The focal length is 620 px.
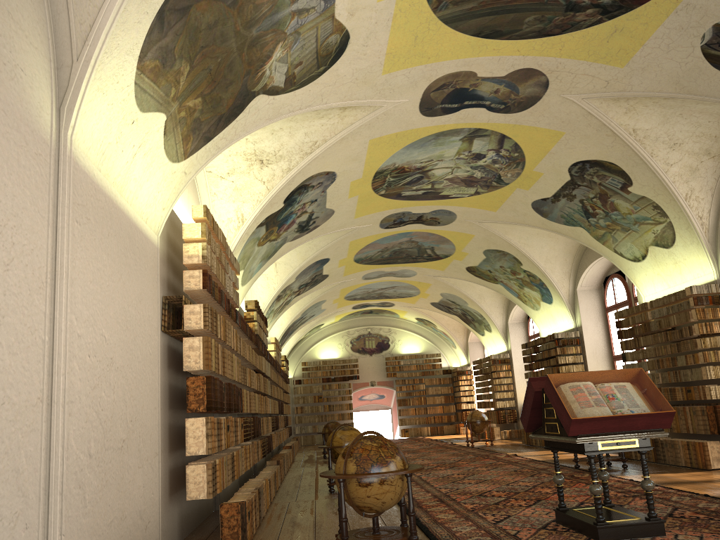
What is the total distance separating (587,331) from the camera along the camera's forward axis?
21168 mm

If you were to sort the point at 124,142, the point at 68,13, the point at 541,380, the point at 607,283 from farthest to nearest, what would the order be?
the point at 607,283, the point at 541,380, the point at 124,142, the point at 68,13

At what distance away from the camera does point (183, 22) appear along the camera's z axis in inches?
251

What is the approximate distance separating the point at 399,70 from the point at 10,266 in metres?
7.74

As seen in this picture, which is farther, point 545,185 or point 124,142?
point 545,185

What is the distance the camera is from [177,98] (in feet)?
23.6

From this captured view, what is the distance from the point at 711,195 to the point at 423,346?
25961mm

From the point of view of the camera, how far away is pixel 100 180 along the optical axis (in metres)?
6.15

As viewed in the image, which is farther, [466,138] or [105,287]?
[466,138]

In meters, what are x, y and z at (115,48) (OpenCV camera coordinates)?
(-2.21, -2.11, 5.63)

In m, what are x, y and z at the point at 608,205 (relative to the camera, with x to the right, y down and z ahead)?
(6.20, -1.92, 15.54)

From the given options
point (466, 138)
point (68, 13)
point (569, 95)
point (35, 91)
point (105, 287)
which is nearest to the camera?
point (35, 91)

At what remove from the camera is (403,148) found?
1397 centimetres

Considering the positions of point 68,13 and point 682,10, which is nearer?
point 68,13

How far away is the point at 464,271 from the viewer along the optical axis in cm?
2528

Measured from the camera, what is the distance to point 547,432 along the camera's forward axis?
323 inches

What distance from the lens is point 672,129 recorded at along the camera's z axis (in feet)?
41.2

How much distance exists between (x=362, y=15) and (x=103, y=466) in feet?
21.5

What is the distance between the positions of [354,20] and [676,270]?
423 inches

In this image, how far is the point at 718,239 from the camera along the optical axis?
13.9m

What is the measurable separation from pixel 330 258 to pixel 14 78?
17.1m

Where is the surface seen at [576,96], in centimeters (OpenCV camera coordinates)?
(416, -356, 1195)

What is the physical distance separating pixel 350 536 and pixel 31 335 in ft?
14.7
